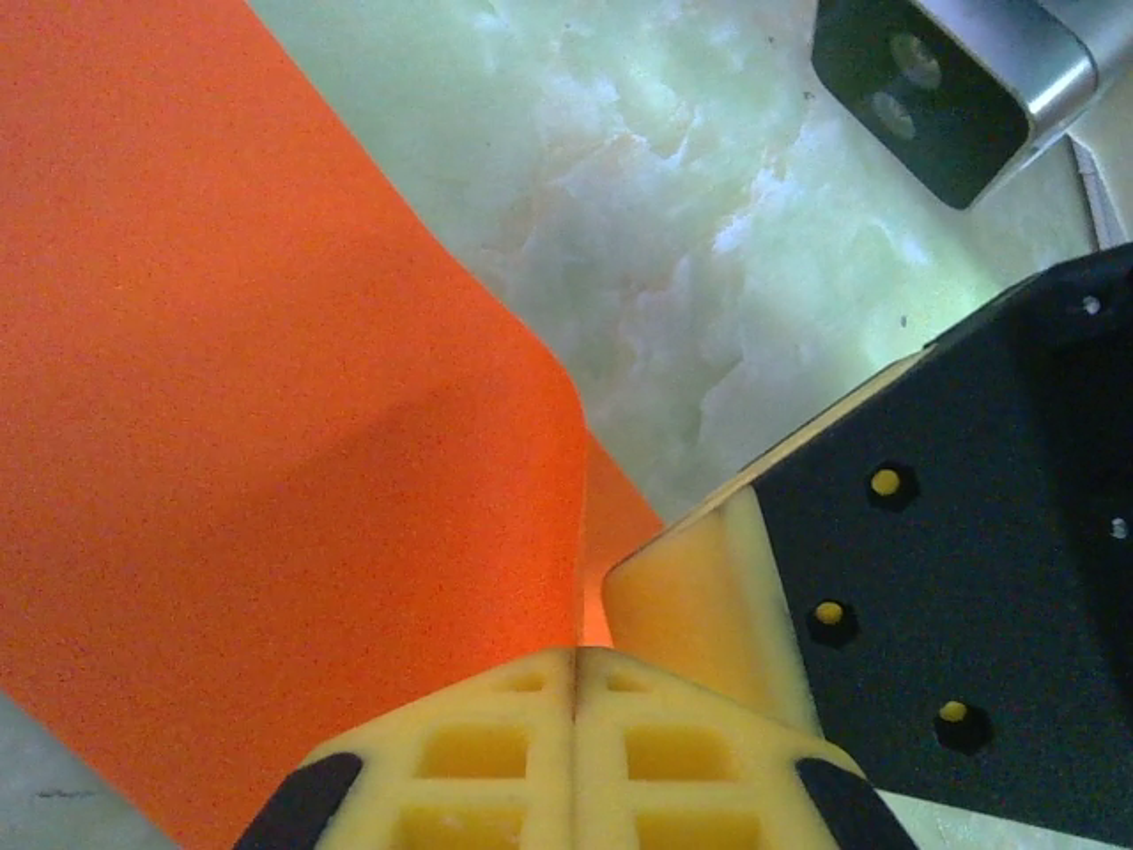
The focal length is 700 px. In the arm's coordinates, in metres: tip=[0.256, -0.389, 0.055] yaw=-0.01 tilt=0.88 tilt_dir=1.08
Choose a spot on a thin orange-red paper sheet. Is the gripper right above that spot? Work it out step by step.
Thin orange-red paper sheet: at (292, 459)
Going straight down, the gripper lands at: (471, 627)
Gap right in the picture ≈ -0.034 m
Gap up in the picture ≈ 0.028 m
Picture right, in the arm's axes = (cos(yaw), sin(yaw)) = (cos(-0.01), sin(-0.01)) = (1.000, -0.010)
Picture up, in the arm's axes = (-sin(yaw), cos(yaw)) = (0.010, 1.000)
Move = gap right · picture right + gap up · picture up = -0.034 · (1.000, -0.010) + 0.028 · (0.010, 1.000) = (-0.034, 0.028) m
Goal = tip + move = (0.256, -0.389) + (-0.034, 0.028) = (0.222, -0.361) m
Distance to move = √((-0.034)² + 0.028²) = 0.044 m
Lined up (within 0.02 m)? 0.044 ≥ 0.02, so no
